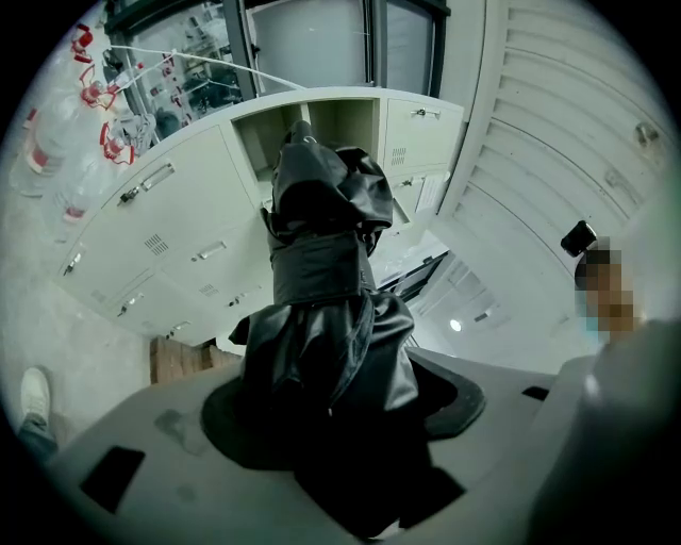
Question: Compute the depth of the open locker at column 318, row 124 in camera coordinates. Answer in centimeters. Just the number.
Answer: 60.1

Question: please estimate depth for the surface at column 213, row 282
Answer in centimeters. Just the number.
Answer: 52.7

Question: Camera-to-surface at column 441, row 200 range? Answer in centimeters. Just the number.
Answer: 158.4

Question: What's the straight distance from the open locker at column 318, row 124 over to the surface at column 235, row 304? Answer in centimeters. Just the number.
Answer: 95.1

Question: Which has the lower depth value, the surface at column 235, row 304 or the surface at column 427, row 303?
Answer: surface at column 235, row 304

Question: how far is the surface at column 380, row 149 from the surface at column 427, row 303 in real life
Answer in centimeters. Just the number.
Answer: 471.0

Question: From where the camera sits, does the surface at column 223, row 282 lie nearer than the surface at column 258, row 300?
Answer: Yes.

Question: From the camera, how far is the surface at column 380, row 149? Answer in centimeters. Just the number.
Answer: 46.5

